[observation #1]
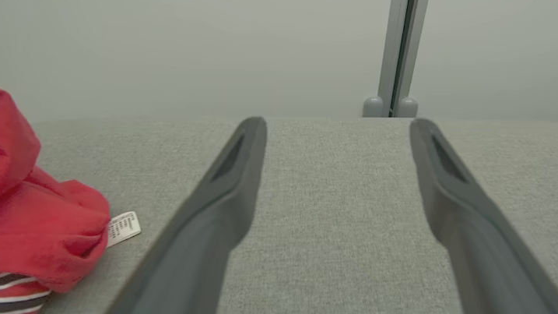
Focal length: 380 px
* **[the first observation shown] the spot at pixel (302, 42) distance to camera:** 66.5 centimeters
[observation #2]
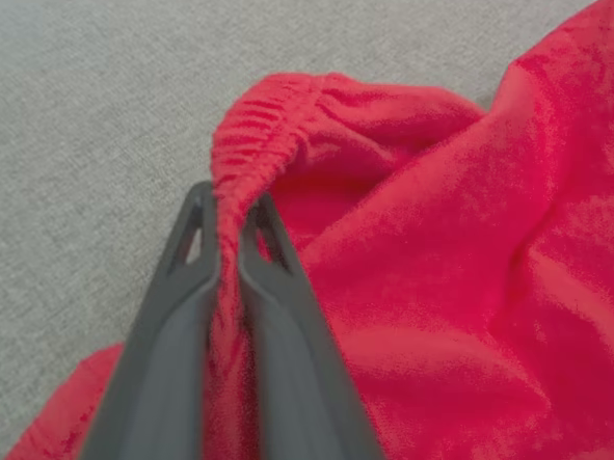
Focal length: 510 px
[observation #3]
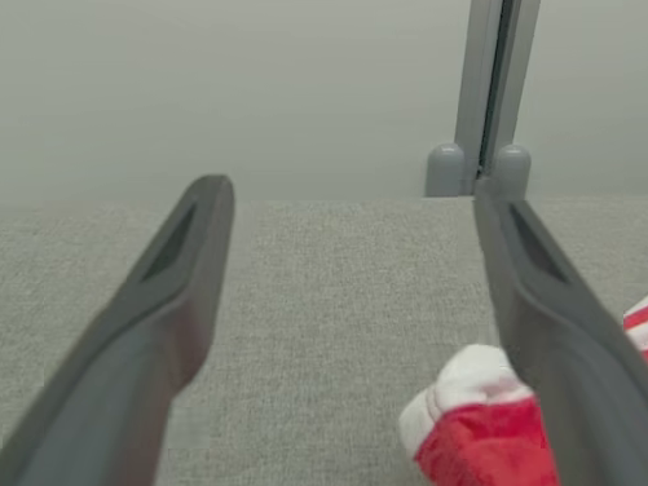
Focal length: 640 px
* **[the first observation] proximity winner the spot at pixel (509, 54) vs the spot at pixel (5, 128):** the spot at pixel (5, 128)
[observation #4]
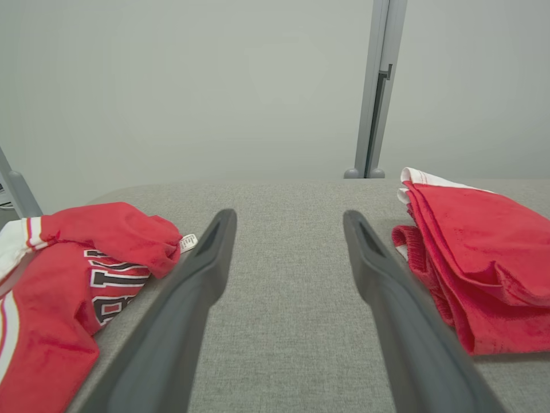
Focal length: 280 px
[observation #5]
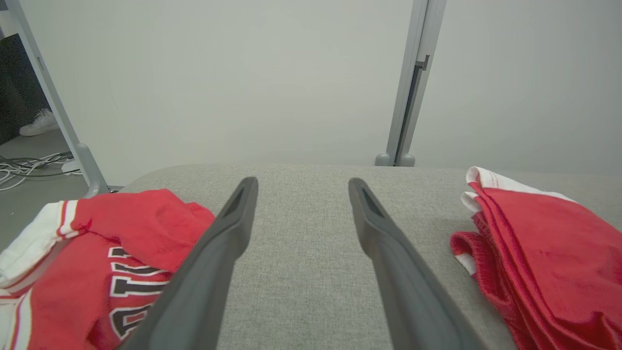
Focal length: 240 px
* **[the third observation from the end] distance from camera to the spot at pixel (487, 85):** 61.0 centimeters
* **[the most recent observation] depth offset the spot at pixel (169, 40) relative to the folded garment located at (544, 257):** 41.3 centimeters
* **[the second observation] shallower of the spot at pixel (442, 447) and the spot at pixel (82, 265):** the spot at pixel (442, 447)
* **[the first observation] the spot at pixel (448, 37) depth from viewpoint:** 63.8 centimeters
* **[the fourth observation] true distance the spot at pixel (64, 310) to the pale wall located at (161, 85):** 58.8 centimeters
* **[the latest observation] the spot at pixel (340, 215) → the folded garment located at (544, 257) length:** 17.1 centimeters
